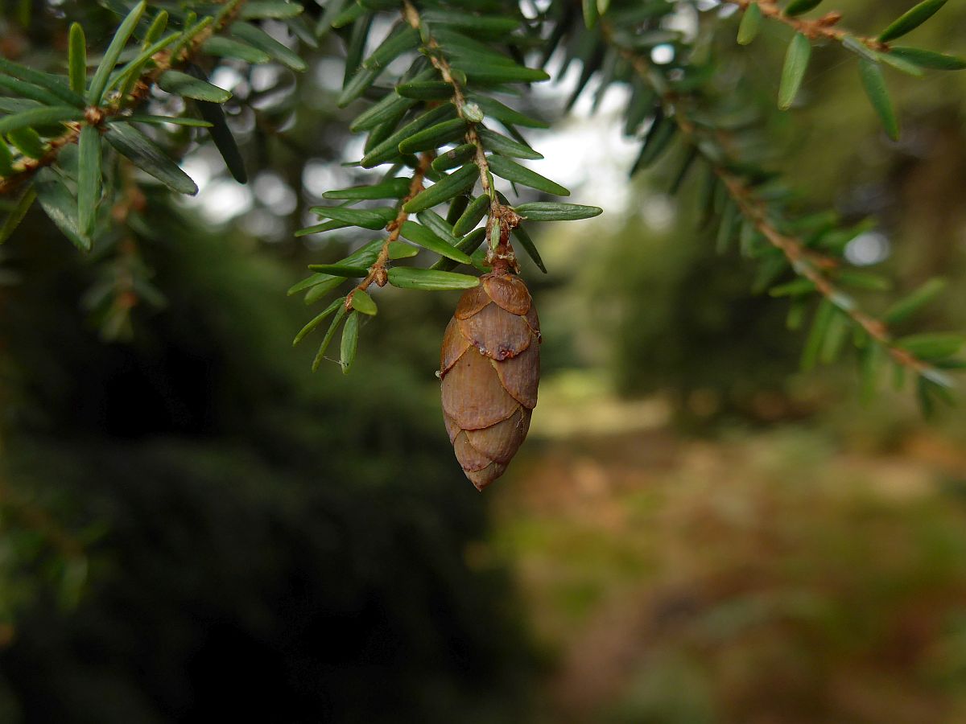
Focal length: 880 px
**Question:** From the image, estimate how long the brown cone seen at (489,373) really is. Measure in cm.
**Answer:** Around 2 cm.

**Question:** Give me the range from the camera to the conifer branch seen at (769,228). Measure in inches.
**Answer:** Around 5 in.

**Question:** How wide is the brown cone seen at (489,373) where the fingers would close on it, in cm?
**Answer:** Around 1 cm.

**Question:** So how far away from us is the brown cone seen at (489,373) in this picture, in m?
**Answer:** Around 0.09 m.

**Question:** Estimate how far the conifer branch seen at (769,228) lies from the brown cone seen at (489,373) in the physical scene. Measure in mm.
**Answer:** Around 52 mm.

